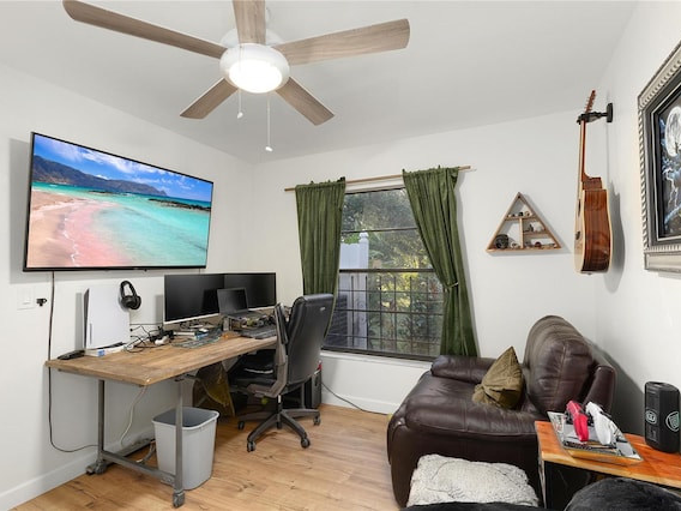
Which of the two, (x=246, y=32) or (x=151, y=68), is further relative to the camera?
(x=151, y=68)

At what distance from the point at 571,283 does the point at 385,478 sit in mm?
2014

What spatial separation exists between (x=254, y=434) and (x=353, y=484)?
0.85 metres

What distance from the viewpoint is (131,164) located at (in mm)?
2642

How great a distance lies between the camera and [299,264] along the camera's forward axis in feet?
12.7

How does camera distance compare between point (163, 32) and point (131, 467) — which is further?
point (131, 467)

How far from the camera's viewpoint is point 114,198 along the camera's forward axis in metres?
2.53

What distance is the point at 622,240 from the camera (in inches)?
79.5

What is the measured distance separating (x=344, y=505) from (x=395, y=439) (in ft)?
1.60

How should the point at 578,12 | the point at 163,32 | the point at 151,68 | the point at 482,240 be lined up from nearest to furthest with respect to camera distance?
the point at 163,32, the point at 578,12, the point at 151,68, the point at 482,240

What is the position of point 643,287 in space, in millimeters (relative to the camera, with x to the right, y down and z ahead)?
(1405, 148, 1747)

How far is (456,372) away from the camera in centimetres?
277

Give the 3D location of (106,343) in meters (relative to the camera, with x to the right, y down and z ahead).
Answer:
(-1.62, 0.61, 2.40)

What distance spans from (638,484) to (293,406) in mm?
2832

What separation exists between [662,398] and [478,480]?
792mm

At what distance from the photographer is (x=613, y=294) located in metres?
2.28

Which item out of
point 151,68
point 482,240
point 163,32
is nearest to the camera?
point 163,32

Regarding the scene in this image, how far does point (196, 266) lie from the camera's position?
3.27 m

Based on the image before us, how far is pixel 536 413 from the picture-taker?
1.89 m

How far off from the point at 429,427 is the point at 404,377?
144 cm

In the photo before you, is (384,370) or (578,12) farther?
(384,370)

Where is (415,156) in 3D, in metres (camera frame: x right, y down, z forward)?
(0.69, -0.92, 3.38)

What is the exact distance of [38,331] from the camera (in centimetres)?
216
